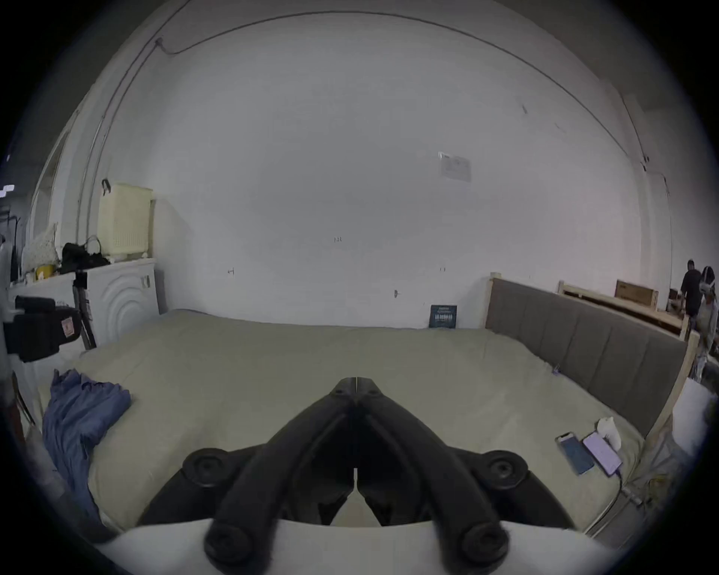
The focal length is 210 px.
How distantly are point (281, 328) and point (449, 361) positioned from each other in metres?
0.797

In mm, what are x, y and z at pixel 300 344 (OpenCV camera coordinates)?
(-252, 240, 860)

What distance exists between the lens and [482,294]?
3.934ft

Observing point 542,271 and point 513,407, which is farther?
point 542,271

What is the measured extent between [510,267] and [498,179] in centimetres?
59.1

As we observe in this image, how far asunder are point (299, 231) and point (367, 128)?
726 millimetres

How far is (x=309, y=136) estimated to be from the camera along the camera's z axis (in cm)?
100.8

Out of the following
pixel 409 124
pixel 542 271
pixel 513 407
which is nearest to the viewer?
pixel 513 407

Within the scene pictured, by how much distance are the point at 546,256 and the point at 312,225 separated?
1652 mm

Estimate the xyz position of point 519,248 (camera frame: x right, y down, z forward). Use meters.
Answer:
(1.075, -0.270, 1.159)

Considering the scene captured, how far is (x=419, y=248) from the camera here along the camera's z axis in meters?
1.142

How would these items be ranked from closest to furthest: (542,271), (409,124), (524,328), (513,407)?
(513,407), (524,328), (409,124), (542,271)

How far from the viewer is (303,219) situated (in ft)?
3.582

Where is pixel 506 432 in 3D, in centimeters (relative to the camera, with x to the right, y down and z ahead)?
(36.5, 36.1, 36.4)

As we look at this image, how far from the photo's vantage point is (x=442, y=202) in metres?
1.102

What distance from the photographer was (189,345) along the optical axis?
682 millimetres

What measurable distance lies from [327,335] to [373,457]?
926 mm

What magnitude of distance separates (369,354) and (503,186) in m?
1.326

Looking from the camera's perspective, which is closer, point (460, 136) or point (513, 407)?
point (513, 407)

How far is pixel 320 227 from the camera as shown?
1.103 meters

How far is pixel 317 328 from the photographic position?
3.494 feet

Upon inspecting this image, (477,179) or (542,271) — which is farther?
(542,271)

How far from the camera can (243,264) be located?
1.118 m
